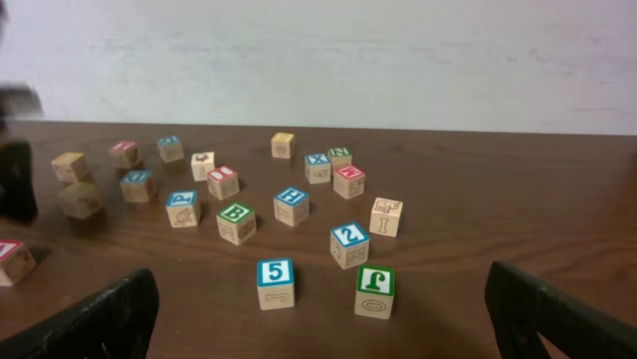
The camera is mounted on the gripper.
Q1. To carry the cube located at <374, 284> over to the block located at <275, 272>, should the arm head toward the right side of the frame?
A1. no

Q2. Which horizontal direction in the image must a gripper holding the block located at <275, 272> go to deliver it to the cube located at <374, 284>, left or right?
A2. right

